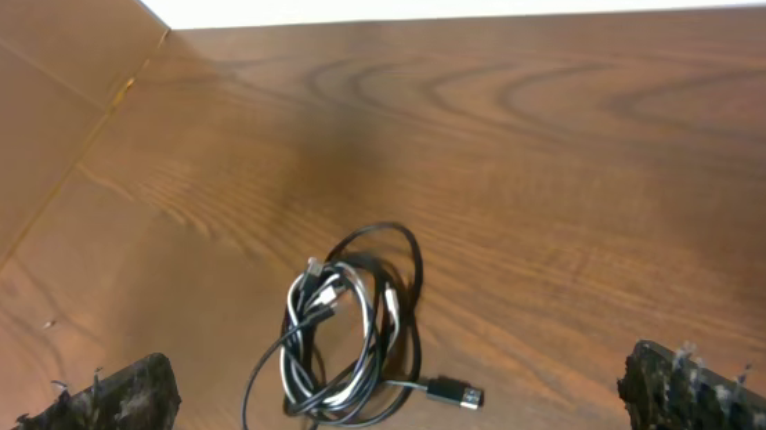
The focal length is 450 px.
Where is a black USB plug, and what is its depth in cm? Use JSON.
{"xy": [450, 390], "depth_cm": 33.4}
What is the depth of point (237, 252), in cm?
51.9
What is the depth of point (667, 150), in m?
0.34
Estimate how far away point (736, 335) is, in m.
0.27
